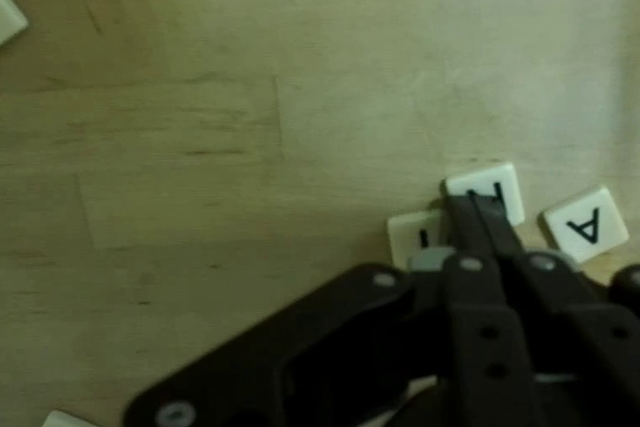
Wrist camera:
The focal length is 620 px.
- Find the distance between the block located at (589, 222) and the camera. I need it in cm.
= 17.6
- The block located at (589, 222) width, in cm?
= 2.1
